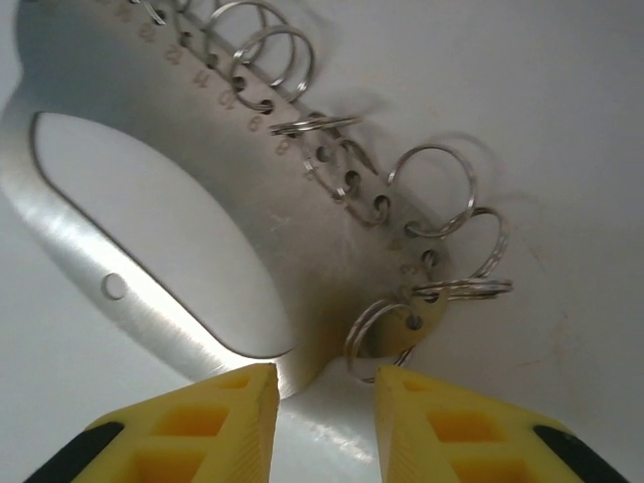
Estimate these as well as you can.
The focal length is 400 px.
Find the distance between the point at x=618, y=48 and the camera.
Around 3.7 inches.
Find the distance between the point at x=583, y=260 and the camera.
Around 3.8 inches.
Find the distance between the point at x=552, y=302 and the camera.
Around 3.9 inches.
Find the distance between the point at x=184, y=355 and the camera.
Around 4.6 inches.
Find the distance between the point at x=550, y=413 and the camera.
Around 4.0 inches.
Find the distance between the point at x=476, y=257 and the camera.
Around 4.0 inches.
